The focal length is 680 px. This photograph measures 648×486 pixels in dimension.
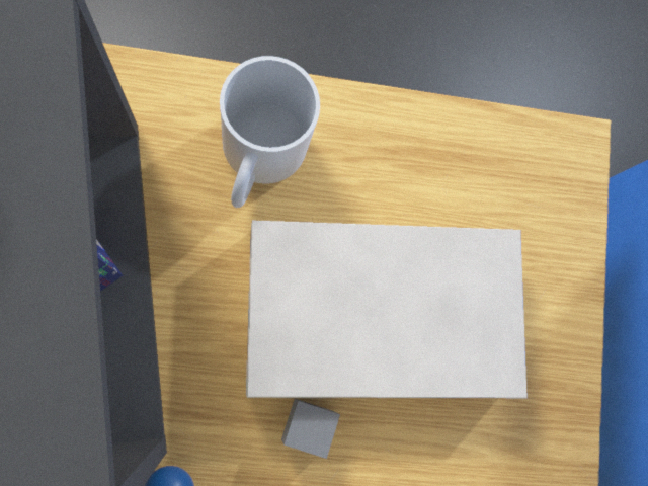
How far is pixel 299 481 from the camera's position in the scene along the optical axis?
56.5 cm

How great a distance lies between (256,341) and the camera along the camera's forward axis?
52.6 centimetres

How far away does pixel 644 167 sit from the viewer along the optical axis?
2.584ft

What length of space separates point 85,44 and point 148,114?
190mm

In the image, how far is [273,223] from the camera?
1.779 feet

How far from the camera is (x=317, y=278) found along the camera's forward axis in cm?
53.9

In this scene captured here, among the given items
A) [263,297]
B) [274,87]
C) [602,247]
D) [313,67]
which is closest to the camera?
[263,297]

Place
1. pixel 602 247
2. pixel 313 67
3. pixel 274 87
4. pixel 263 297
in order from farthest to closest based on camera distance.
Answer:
pixel 313 67
pixel 602 247
pixel 274 87
pixel 263 297

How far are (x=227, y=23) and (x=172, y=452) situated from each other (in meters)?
1.01

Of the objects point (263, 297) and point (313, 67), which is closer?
point (263, 297)

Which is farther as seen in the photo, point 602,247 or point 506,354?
point 602,247

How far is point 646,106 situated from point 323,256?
117.4 centimetres

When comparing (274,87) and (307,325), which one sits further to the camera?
(274,87)

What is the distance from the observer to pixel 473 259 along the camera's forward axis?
558mm

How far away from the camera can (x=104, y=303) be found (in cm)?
55.5

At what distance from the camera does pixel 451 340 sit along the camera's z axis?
0.55m

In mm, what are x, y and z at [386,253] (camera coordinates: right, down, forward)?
(50, 9, 550)

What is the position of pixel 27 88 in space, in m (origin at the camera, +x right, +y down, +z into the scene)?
(-0.148, -0.077, 0.342)

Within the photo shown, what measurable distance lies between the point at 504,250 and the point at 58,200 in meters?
0.36

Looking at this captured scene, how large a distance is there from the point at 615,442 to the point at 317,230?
47.1 centimetres

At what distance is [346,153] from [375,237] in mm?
102

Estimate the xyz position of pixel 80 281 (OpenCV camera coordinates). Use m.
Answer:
(-0.117, 0.019, 0.330)

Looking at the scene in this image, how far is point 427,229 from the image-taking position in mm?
557
